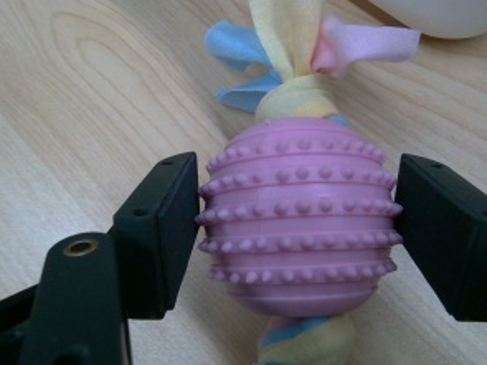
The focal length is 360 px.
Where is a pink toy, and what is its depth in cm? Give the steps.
Location: (296, 217)
Opposite edges: (298, 118), (298, 316)
Apparent size = 316 - 118 = 198 px
Real size ~ 4.3 cm
Depth = focal length * real size / apparent size = 360 * 4.3 / 198 = 7.8 cm
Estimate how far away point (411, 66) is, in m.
0.156
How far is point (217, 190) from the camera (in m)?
0.083
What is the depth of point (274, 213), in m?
0.073
